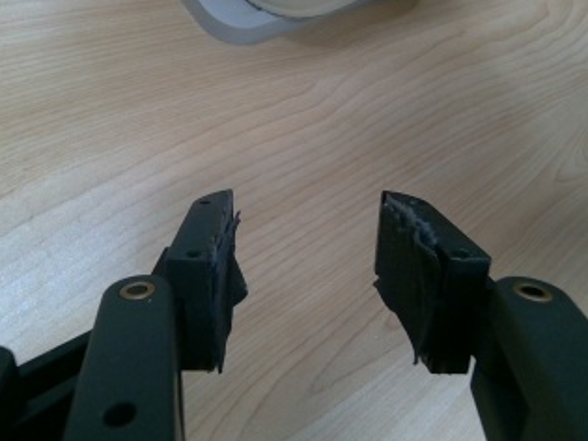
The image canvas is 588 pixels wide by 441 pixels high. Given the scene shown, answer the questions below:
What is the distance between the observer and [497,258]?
243 millimetres

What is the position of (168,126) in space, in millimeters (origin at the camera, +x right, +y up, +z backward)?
(-59, 45, -187)

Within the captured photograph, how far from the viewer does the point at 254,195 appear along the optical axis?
7.60 inches

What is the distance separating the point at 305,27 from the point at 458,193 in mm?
137

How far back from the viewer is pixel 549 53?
1.163ft

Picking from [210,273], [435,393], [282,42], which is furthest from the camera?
[282,42]

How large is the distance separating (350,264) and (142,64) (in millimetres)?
141

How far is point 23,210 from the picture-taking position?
150mm

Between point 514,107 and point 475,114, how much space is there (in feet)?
0.147

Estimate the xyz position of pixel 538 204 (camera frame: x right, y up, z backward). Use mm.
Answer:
(160, 11, -276)

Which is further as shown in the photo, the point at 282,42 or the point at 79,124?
the point at 282,42

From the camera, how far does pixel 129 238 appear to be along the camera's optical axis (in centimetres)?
16.2

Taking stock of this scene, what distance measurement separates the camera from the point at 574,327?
0.212 feet

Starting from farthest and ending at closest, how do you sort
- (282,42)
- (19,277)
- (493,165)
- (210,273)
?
(493,165)
(282,42)
(19,277)
(210,273)

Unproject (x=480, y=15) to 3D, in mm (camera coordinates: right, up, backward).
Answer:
(149, 165, -334)

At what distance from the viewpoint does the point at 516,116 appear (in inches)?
11.88

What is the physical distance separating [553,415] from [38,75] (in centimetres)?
20.7

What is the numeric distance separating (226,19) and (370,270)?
0.150 m

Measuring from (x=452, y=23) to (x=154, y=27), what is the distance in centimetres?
22.7

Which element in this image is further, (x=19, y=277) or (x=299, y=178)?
(x=299, y=178)

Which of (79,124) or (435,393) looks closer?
(79,124)

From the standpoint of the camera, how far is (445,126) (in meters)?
0.267

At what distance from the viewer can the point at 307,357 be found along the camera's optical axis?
0.576ft
